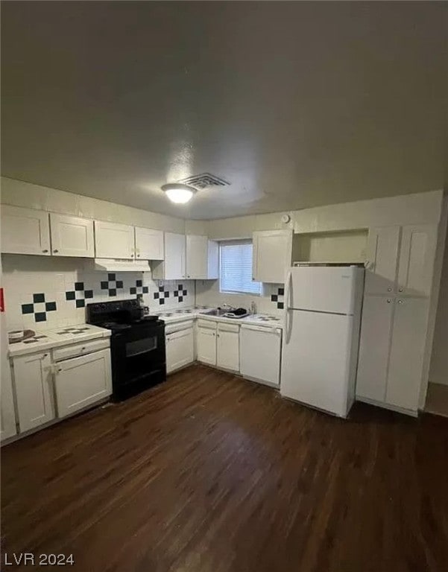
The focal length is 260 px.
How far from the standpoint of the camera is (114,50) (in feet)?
3.00

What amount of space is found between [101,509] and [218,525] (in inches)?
29.4

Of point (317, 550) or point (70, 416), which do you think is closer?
point (317, 550)

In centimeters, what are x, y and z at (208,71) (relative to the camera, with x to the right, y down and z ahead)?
(-6, -84, 100)

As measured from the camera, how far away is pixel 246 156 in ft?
5.69

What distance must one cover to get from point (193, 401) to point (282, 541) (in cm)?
163

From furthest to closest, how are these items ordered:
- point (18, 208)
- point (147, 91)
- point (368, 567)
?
point (18, 208)
point (368, 567)
point (147, 91)

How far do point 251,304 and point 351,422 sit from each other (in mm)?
1925

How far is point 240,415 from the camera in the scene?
8.84ft

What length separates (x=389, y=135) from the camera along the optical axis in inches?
57.2

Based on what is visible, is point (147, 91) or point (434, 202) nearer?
point (147, 91)

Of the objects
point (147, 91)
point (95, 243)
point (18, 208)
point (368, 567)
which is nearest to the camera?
point (147, 91)

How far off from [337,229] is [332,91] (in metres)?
2.10

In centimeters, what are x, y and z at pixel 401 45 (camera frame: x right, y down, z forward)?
(61, -83, 89)

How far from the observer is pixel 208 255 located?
411 cm

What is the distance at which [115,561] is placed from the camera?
1.34 m

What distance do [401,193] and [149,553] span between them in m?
3.40

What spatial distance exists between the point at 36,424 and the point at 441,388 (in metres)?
4.58

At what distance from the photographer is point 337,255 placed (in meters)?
3.32

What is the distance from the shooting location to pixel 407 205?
2594 millimetres

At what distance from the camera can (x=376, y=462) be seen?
80.4 inches

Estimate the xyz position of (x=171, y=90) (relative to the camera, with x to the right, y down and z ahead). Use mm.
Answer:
(-225, -842, 1110)

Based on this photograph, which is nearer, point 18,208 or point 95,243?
point 18,208
